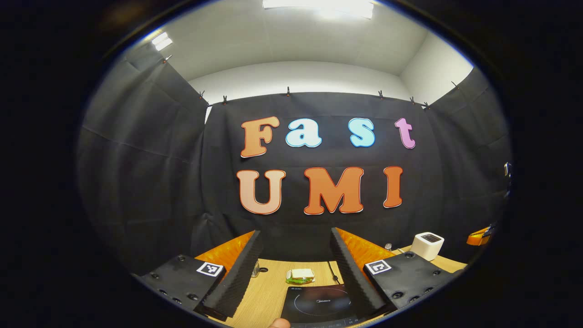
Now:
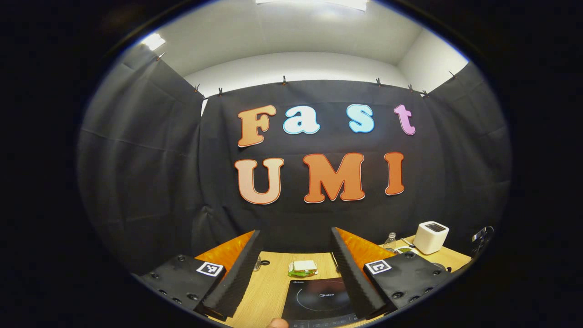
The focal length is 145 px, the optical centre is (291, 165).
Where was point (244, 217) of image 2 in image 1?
[244, 226]
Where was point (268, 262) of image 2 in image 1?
[267, 269]
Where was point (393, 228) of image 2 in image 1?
[389, 239]
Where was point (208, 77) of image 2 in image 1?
[213, 84]
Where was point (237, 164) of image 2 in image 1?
[239, 174]
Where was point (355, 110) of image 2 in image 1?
[356, 123]
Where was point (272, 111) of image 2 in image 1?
[275, 123]
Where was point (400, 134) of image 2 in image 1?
[400, 148]
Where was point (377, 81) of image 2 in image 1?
[379, 93]
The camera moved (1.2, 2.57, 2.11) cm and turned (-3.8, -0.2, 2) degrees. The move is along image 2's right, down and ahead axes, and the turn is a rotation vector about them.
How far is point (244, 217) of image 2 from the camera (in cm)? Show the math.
Same point in image 1: (244, 226)
Lens distortion: too large to triangulate
Depth ≈ 89.6 cm
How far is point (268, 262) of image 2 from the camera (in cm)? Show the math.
Same point in image 1: (267, 269)
Lens distortion: too large to triangulate
Depth ≈ 62.8 cm
